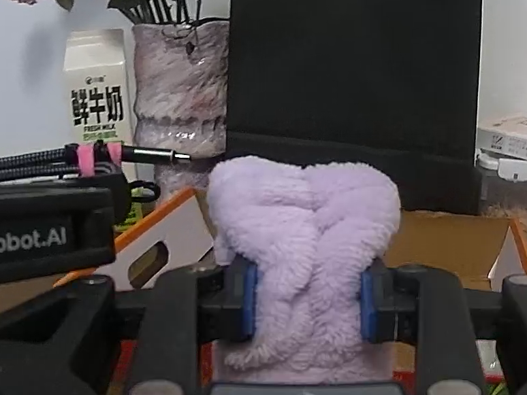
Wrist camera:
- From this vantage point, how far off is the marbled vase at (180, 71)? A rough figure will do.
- 51 cm.
